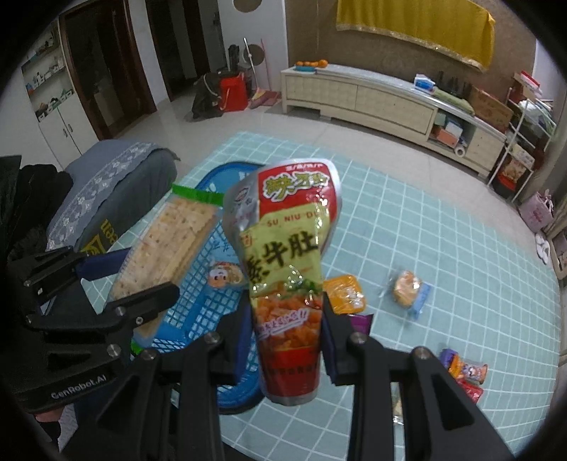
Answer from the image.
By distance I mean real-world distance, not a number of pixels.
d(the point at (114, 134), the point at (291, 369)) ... 121.5 inches
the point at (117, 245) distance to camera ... 14.3 inches
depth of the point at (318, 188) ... 4.9 inches
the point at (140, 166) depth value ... 21.9 inches
